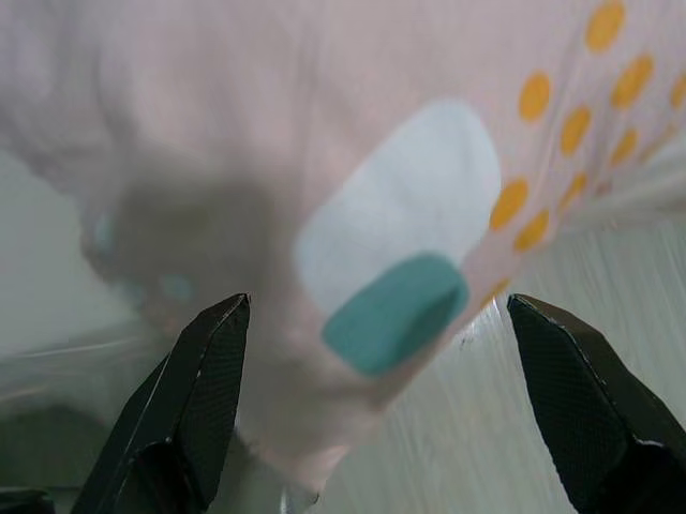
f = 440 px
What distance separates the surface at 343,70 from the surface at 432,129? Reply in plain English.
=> The distance is about 0.030 meters.
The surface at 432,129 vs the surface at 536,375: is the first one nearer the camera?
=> No.
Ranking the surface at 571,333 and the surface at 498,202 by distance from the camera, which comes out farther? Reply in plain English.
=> The surface at 498,202 sits farther back.
